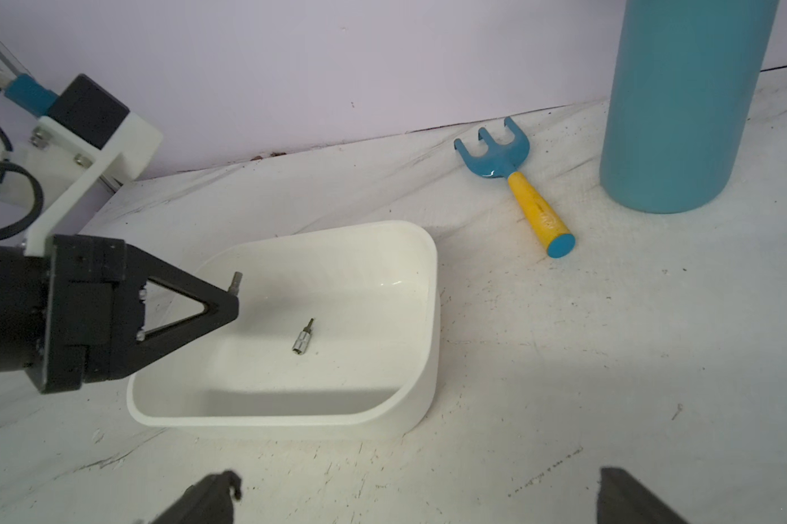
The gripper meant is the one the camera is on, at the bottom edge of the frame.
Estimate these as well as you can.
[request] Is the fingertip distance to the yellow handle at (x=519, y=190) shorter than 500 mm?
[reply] yes
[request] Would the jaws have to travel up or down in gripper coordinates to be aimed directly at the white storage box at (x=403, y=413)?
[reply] down
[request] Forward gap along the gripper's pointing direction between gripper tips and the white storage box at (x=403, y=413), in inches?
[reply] about 4.5 in
